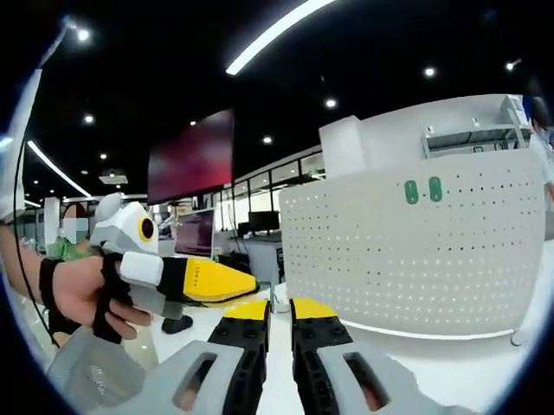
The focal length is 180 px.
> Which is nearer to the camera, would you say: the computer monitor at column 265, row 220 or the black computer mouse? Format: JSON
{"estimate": "black computer mouse"}
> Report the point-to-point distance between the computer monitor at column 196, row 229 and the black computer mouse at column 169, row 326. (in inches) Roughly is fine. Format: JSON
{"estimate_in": 21}
